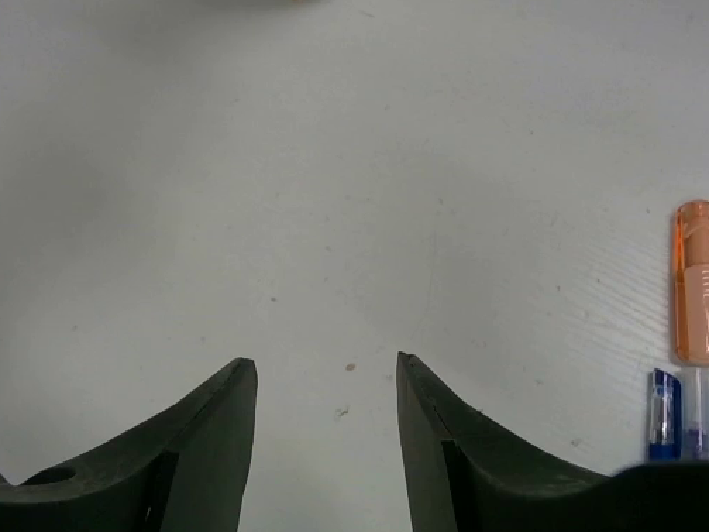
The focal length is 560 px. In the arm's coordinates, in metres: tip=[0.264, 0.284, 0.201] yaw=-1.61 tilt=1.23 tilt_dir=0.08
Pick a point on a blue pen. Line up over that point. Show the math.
Blue pen: pixel (663, 439)
Going straight down, the gripper lands at: (441, 430)
Error right in the image ≈ 0.108 m
Error up in the image ≈ -0.010 m
Image right, in the arm's axes = (cos(yaw), sin(yaw)) = (cos(-1.61), sin(-1.61)) = (-0.039, -0.999)
Image up, in the arm's axes = (-sin(yaw), cos(yaw)) = (0.999, -0.039)
Move = error right * image right + error up * image up = 0.108 * (-0.039, -0.999) + (-0.010) * (0.999, -0.039) = (-0.014, -0.108) m
Target = tip + move = (0.264, 0.284) + (-0.014, -0.108) = (0.250, 0.176) m
Distance to move = sqrt((-0.014)^2 + (-0.108)^2) = 0.109 m
Lined up to begin with (within 0.02 m)? 0.109 >= 0.02, so no
